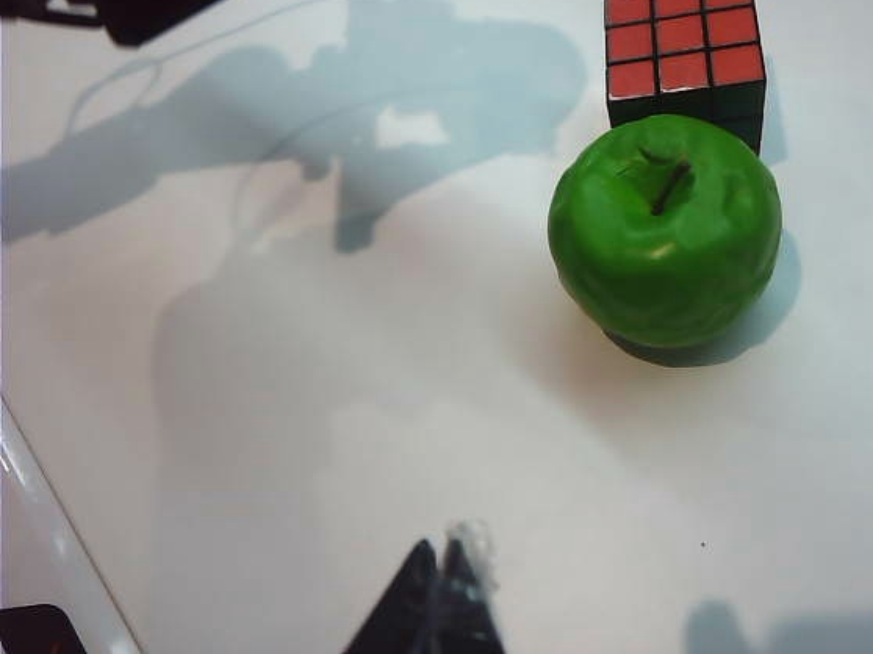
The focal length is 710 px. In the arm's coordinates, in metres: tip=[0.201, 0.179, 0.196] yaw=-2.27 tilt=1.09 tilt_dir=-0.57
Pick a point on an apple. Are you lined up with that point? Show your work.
Apple: pixel (665, 232)
Spot straight below the gripper: (602, 637)
Error right in the picture ≈ 0.034 m
Error up in the picture ≈ 0.109 m
Picture right, in the arm's axes = (cos(yaw), sin(yaw)) = (cos(-2.27), sin(-2.27)) = (-0.644, -0.765)
Picture up, in the arm's axes = (-sin(yaw), cos(yaw)) = (0.765, -0.644)
Move = error right · picture right + error up · picture up = 0.034 · (-0.644, -0.765) + 0.109 · (0.765, -0.644) = (0.061, -0.096) m
Goal = tip + move = (0.201, 0.179) + (0.061, -0.096) = (0.262, 0.083) m
Distance to move = √(0.061² + (-0.096)²) = 0.114 m
Lined up (within 0.02 m)? 0.114 ≥ 0.02, so no
